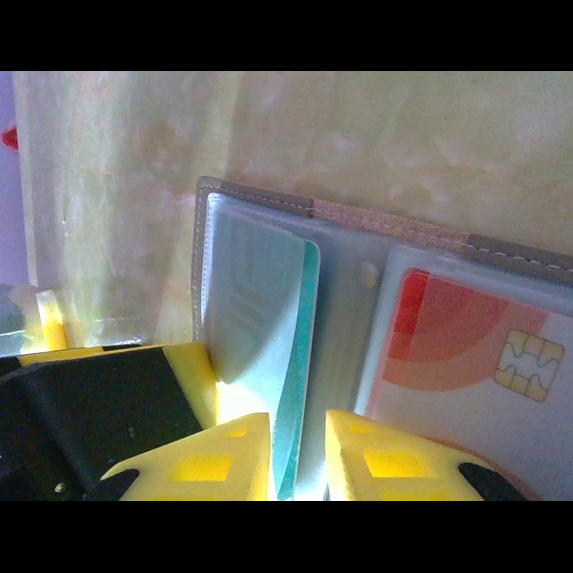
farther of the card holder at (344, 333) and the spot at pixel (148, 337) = the spot at pixel (148, 337)
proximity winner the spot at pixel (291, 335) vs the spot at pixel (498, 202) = the spot at pixel (498, 202)
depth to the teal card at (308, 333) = 4.2 inches
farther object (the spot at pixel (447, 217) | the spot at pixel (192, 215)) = the spot at pixel (192, 215)
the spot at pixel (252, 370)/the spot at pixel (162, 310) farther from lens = the spot at pixel (162, 310)
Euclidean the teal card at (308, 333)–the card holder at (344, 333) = 0.4 inches
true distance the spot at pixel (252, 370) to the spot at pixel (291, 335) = 1.0 inches
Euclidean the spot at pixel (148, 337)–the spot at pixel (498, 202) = 7.3 inches
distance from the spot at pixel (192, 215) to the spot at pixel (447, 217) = 4.4 inches
